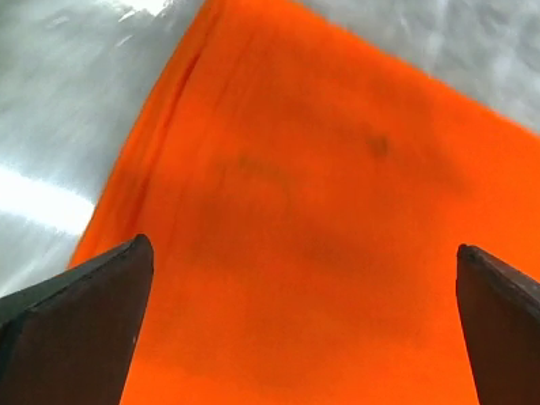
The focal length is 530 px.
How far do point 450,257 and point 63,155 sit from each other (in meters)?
0.160

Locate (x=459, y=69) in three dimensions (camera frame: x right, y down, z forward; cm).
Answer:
(7.6, -5.3, 20.5)

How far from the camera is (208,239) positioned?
207 millimetres

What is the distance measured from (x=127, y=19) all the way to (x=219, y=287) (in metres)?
0.104

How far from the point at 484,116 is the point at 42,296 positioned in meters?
0.176

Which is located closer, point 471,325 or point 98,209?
point 471,325

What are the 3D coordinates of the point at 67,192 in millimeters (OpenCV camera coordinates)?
(-71, -4, 197)

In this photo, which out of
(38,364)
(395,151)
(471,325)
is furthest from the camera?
(395,151)

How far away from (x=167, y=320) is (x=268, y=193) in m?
0.063

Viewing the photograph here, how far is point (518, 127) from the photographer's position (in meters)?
0.214

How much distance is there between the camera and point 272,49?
19.3 centimetres

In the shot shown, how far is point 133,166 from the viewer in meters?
0.197

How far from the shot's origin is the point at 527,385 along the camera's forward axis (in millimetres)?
94

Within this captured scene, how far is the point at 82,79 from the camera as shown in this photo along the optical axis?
0.611 feet

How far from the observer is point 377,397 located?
0.788ft

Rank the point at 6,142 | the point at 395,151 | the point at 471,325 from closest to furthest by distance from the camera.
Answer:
the point at 471,325
the point at 6,142
the point at 395,151

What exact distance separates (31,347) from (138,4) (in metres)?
0.126

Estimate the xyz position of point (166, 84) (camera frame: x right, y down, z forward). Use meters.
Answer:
(-0.036, -0.041, 0.191)

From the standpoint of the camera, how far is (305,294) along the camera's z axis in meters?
0.220

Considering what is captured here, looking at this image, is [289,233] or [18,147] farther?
[289,233]

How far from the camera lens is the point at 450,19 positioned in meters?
0.199

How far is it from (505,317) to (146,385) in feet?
0.514

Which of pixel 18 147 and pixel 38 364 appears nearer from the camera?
pixel 38 364
